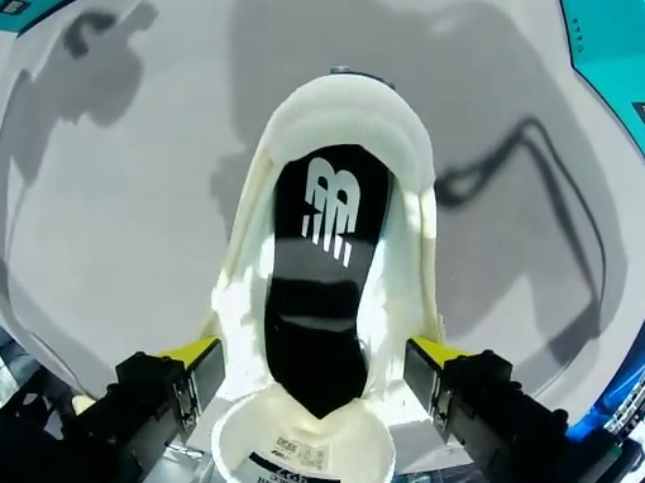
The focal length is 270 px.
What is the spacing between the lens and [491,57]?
0.481ft

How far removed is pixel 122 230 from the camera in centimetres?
18.8

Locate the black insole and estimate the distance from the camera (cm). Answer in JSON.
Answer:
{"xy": [316, 321], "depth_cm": 15.3}

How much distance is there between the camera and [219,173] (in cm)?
17.7

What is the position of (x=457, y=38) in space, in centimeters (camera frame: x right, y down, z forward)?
(10.6, -15.8, 14.4)

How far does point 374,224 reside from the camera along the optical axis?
142mm

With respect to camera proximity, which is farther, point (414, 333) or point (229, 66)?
point (229, 66)

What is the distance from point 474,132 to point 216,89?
191 mm

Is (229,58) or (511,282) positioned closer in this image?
(229,58)

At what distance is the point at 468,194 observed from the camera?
0.180 m

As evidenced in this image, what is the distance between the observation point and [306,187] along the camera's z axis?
0.138 meters

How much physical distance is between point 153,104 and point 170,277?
0.145 m

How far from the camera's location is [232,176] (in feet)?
0.584

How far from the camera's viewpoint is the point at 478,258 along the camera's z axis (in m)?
0.195

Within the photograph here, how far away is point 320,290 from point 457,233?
4.57 inches

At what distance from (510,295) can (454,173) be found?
0.432ft

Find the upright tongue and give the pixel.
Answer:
[302,454]

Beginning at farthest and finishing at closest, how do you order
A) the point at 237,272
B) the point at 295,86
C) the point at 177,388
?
the point at 295,86, the point at 237,272, the point at 177,388

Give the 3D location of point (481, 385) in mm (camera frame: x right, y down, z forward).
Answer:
(47, 42, 60)
